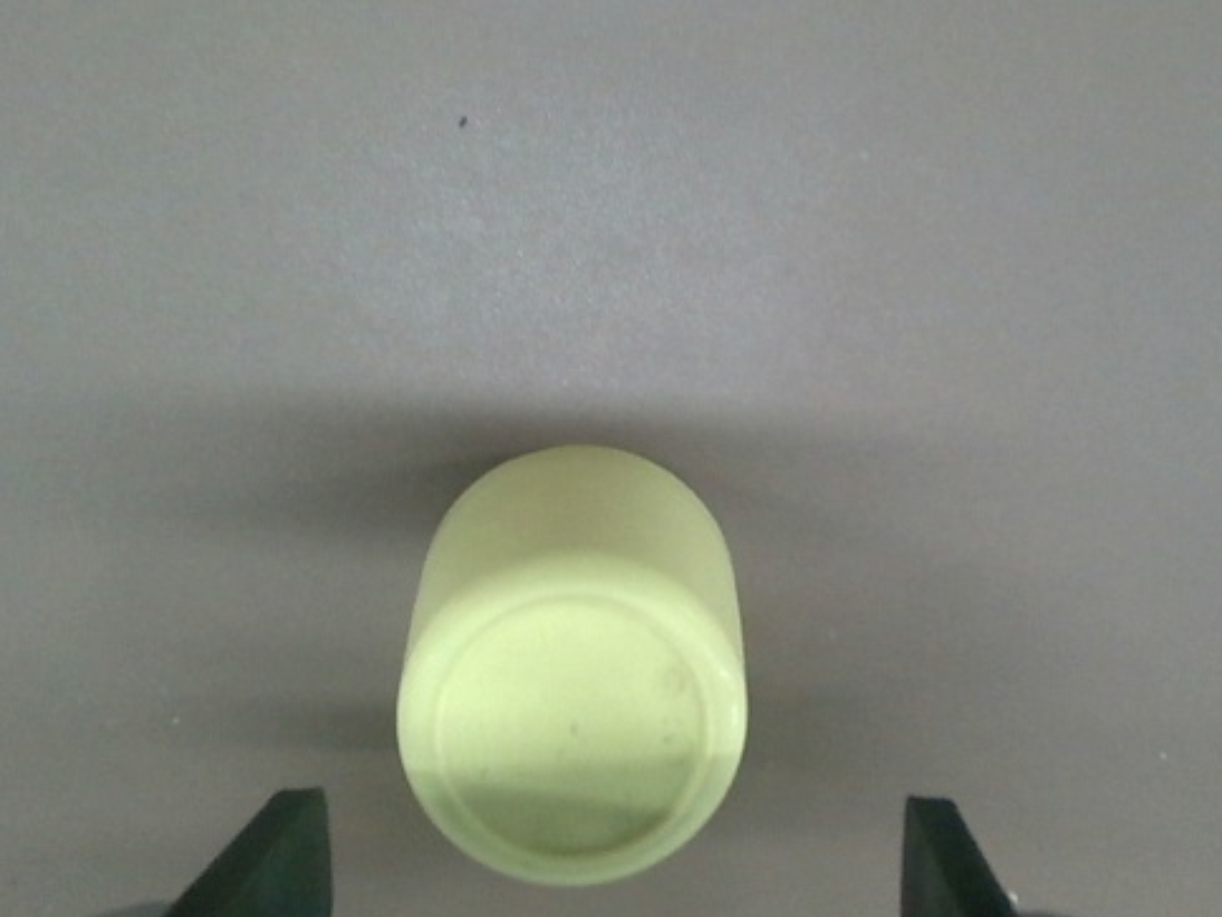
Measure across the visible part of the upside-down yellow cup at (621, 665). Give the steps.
Real span ≈ 5.6 cm
Edge pixels: (402, 665), (746, 665)
Span in the image = 746 - 402 = 344 px
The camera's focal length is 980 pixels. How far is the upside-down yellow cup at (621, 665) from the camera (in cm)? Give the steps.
Distance = focal length · real span / span in the image = 980 · 5.6 / 344 = 16.0 cm
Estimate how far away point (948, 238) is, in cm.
23.8
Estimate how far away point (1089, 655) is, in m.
0.252
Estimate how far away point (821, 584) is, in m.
0.243
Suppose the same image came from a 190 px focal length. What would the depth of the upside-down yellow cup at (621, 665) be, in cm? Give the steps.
Distance = focal length · real span / span in the image = 190 · 5.6 / 344 = 3.1 cm
